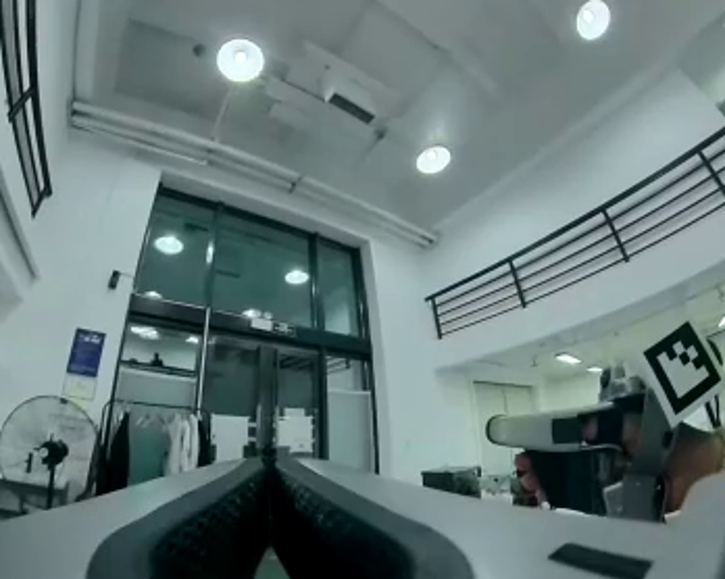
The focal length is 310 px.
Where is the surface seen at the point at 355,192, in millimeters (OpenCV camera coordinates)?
(-93, -1809, 5886)

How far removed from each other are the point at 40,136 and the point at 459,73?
5565mm

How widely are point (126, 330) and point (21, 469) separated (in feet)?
6.08

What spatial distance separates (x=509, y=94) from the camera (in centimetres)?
484.3

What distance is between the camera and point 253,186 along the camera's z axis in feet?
14.89

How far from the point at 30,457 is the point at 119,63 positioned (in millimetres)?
5129

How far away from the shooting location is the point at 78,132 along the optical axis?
112.87 inches

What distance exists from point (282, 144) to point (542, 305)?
4.85m

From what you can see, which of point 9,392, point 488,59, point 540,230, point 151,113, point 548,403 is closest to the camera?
point 9,392

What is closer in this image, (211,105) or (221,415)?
(221,415)

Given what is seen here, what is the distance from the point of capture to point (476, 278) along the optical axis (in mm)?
5682

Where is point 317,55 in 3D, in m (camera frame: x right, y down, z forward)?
(-0.394, -2.972, 3.515)

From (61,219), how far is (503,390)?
9.05 m

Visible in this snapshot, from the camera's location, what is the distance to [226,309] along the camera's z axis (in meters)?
3.88

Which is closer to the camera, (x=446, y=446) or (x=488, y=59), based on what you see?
(x=488, y=59)

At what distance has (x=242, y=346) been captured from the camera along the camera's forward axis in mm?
3804

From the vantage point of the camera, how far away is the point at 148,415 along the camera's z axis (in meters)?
2.45

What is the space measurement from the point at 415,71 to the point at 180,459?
585.3cm

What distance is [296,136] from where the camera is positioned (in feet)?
16.28

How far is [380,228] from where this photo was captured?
20.062ft

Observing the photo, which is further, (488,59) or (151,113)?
(488,59)

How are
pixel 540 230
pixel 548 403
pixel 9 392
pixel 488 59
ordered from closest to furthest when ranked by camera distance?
pixel 9 392 → pixel 488 59 → pixel 540 230 → pixel 548 403

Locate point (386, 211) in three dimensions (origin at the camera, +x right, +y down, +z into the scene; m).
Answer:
(0.499, -1.539, 6.341)
